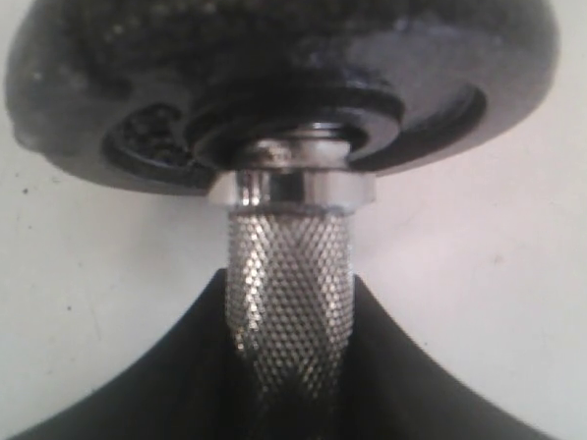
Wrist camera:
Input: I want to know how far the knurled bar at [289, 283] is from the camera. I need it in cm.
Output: 8.1
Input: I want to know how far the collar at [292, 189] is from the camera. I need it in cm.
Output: 7.7
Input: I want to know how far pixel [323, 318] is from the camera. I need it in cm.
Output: 8.3
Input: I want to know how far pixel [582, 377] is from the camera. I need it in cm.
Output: 21.2
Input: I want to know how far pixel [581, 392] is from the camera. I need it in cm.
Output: 21.2
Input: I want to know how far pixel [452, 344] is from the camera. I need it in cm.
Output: 19.0
